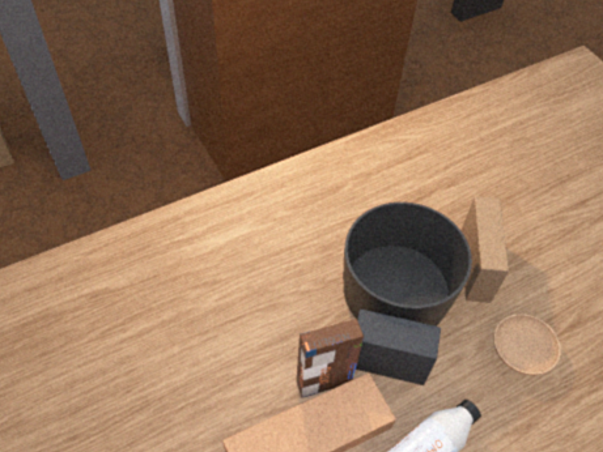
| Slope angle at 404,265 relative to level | 0 deg |
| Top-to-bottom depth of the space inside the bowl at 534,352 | 2 centimeters |
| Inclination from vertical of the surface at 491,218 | 90 deg |
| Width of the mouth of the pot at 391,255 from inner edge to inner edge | 16 centimeters |
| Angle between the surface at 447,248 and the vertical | 4 deg |
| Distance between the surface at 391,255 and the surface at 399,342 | 20 centimeters |
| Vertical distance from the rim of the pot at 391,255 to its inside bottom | 10 centimeters |
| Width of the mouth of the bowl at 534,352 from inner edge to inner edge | 9 centimeters |
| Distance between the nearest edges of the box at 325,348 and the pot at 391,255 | 6 centimeters |
